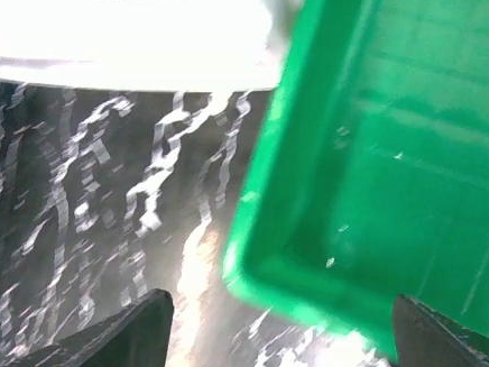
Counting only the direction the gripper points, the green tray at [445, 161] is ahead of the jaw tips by 12.0 cm.
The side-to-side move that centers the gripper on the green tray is 9.5 cm right.
